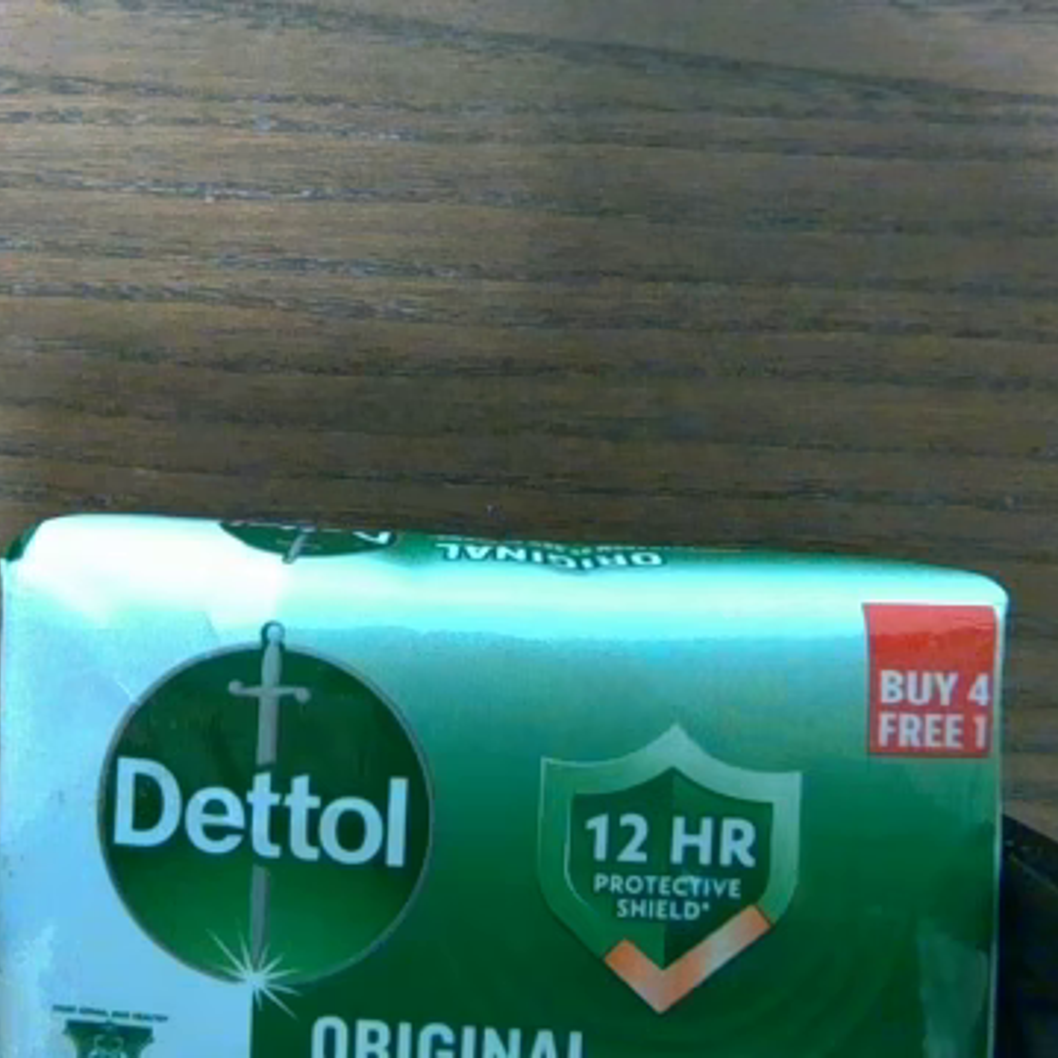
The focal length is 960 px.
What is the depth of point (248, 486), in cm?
10.6
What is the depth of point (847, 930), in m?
0.08
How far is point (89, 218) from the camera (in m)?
0.11
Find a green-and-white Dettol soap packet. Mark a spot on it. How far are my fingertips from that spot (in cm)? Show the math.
Where the fingertips would meet: pixel (456, 868), depth ≈ 9.5 cm
Green-and-white Dettol soap packet: pixel (468, 797), depth ≈ 7.7 cm
Forward = object depth - fingertip depth = 7.7 - 9.5 = -1.8 cm
Right of the fingertips ≈ 0.1 cm
Down from the fingertips ≈ -1.2 cm
Distance = √(forward² + right² + down²) = √((-1.8)² + 0.1² + (-1.2)²) = 2.2 cm
